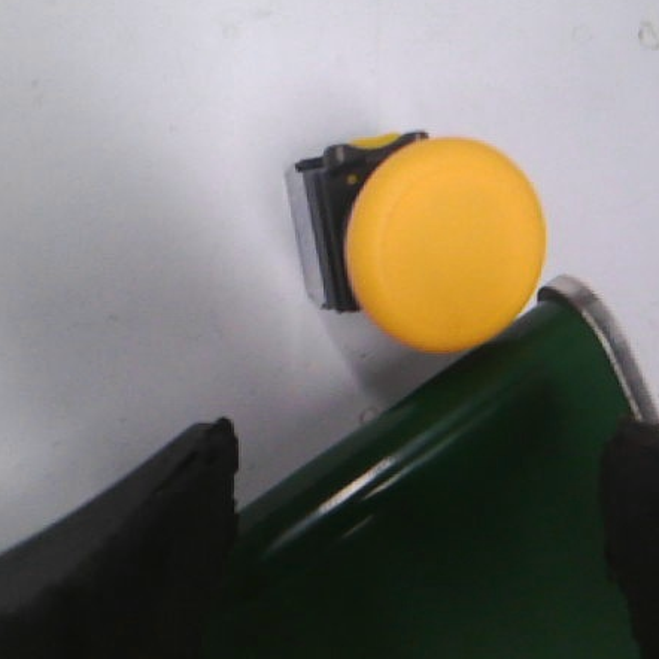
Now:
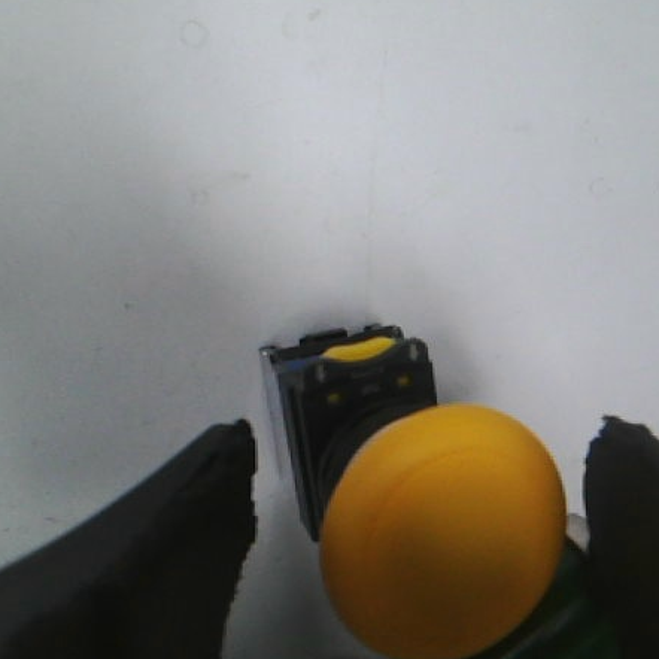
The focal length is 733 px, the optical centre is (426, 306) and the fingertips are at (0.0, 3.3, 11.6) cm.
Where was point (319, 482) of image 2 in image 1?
[341, 244]
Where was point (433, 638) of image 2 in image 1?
[442, 319]
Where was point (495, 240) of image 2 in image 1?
[489, 80]
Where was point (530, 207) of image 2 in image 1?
[519, 50]
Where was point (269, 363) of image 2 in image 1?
[295, 176]
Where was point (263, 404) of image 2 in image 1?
[289, 224]
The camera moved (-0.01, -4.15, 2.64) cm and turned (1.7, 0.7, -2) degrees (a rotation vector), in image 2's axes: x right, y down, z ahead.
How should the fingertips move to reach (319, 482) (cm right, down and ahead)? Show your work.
Match in image 1: (341, 244)
Lens distortion: small
Without the rotation = (341, 244) rotated by (-1.7, -0.7, 2) degrees = (334, 263)
Parallax in y = 263 - 482 = -219 px
Pixels from centre = 263 - 306 = -43 px
Depth = (focal length * move down - pixels from centre * move ahead) / parallax = (733 * (-4.15) - (-43) * 2.64) / (-219) = (-3041.95 - (-113.52)) / (-219) = -2928.43 / (-219) = 13.4 cm
Right of the camera = (x - centre x) * depth / focal length = (319 - 426) * 13.4 / 733 = -2.0 cm
Down from the camera = (y - centre y) * depth / focal length = (482 - 306) * 13.4 / 733 = 3.2 cm
Offset = (right, down, depth) - fingertips = (-2.0, 3.2, 13.4) - (0.0, 3.3, 11.6) = (-2.0, -0.1, 1.8) cm
Would closing now pinch that exact spot? no
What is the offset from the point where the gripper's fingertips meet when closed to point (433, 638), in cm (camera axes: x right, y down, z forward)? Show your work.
Match in image 1: (442, 319)
Lens distortion: small
Without the rotation = (442, 319) rotated by (-1.7, -0.7, 2) degrees = (432, 341)
Parallax in y = 341 - 638 = -297 px
Pixels from centre = 341 - 306 = 35 px
Depth = (focal length * move down - pixels from centre * move ahead) / parallax = (733 * (-4.15) - 35 * 2.64) / (-297) = (-3041.95 - 92.4) / (-297) = -3134.35 / (-297) = 10.6 cm
Right of the camera = (x - centre x) * depth / focal length = (433 - 426) * 10.6 / 733 = 0.1 cm
Down from the camera = (y - centre y) * depth / focal length = (638 - 306) * 10.6 / 733 = 4.8 cm
Offset = (right, down, depth) - fingertips = (0.1, 4.8, 10.6) - (0.0, 3.3, 11.6) = (0.1, 1.5, -1.0) cm
Would closing now pinch that exact spot? yes
